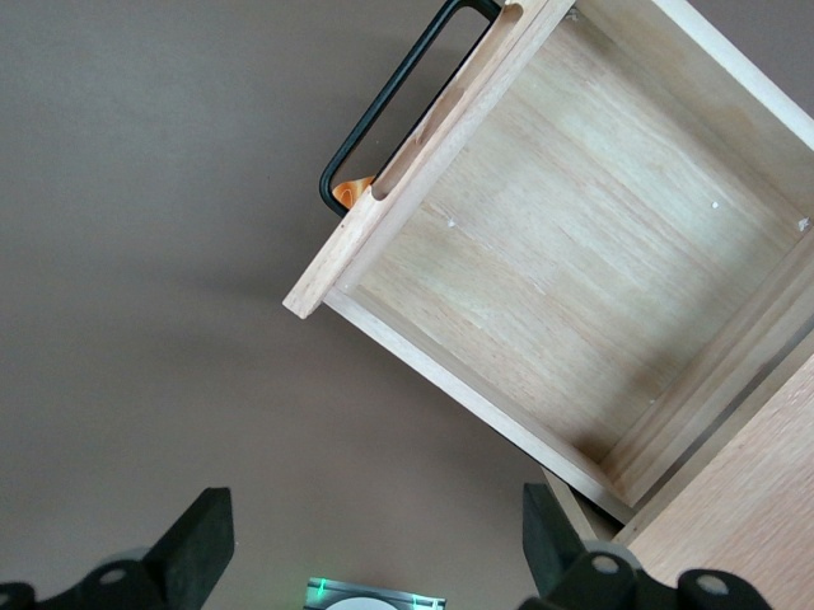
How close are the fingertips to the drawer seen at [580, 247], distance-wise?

roughly 29 cm

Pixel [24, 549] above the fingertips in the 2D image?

no

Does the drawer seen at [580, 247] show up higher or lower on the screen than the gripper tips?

higher

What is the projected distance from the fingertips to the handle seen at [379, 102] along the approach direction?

roughly 19 cm

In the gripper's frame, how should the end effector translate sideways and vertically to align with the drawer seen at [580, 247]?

15 cm right, then 7 cm up

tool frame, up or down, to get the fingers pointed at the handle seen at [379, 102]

up

